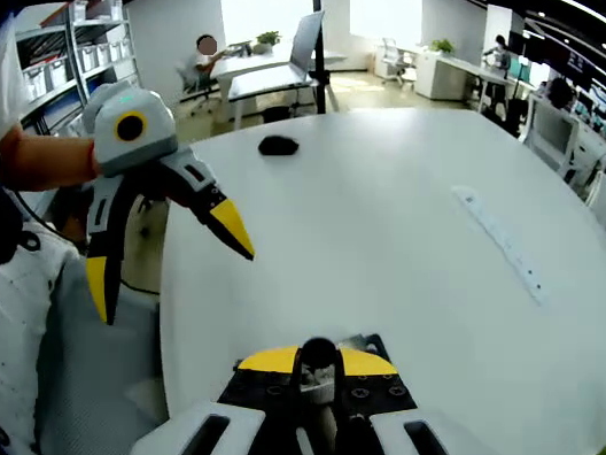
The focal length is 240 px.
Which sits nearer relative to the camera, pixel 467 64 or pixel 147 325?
pixel 147 325

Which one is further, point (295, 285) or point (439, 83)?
point (439, 83)

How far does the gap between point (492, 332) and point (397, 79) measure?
14.881 ft

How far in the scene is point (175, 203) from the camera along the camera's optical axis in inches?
18.25

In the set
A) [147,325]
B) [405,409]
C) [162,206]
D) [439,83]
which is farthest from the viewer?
[439,83]

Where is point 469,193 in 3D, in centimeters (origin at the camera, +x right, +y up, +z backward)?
(36.5, 7.7, -44.2)

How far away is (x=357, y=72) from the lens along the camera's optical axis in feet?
13.326

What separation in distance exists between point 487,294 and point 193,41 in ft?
14.624

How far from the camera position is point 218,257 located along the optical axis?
1.202 ft

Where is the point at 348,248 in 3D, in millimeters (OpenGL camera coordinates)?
(69, -32, -365)

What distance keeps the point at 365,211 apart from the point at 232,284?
0.251m

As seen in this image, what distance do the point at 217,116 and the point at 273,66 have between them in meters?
1.308

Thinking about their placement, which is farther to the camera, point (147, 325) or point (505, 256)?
point (505, 256)

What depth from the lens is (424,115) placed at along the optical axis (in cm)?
72.9

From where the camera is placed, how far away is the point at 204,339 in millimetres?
278

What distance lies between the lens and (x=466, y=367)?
0.223 metres

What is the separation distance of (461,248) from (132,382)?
0.538 m

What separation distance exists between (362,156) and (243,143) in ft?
1.023

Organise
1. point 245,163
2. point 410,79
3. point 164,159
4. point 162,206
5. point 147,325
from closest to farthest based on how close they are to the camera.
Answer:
point 164,159 < point 147,325 < point 245,163 < point 162,206 < point 410,79

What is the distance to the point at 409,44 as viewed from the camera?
11.535 feet

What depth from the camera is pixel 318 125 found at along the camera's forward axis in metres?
0.659

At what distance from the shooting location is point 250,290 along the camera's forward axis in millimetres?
326

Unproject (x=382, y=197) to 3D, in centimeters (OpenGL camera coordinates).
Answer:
(15.1, 5.8, -44.2)
